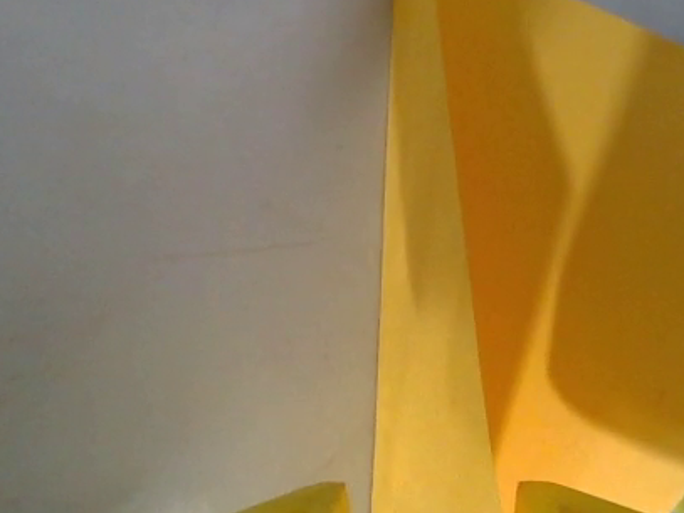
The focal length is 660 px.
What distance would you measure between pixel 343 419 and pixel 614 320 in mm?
54

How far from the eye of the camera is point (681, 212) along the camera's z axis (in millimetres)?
89

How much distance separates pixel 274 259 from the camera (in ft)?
0.35

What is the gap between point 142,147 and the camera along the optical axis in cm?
9.1

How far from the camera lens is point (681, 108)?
0.286ft

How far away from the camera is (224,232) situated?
101 mm

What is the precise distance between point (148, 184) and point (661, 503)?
92mm

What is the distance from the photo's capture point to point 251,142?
102 mm

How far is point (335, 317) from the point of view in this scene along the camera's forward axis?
11.8cm

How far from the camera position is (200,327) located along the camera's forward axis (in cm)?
10.1

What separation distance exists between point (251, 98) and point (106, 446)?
0.05 m

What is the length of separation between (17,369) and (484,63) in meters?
0.07

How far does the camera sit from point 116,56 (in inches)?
3.45

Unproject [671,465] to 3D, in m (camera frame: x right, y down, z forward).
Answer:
(0.052, 0.033, 0.098)

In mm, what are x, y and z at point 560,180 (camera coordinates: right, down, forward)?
(31, -11, 92)

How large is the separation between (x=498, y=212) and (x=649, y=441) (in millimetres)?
43

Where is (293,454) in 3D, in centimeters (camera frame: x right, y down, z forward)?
(-0.8, 3.5, 11.7)

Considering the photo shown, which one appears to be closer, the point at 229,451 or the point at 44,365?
the point at 44,365

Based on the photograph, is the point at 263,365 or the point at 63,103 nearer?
the point at 63,103

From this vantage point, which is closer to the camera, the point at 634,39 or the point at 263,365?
the point at 634,39
